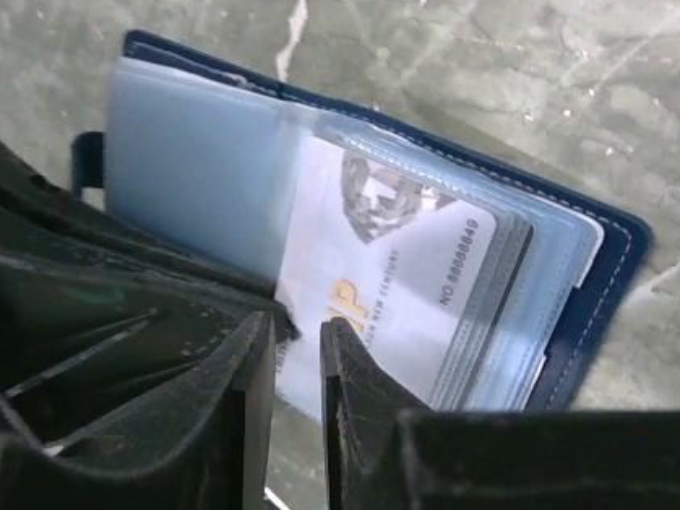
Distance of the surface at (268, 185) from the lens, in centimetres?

18.2 cm

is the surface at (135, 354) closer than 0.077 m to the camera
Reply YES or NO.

NO

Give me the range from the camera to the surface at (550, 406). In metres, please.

0.164 m

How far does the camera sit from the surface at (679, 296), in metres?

0.141 m

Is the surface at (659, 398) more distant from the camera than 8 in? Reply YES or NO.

NO

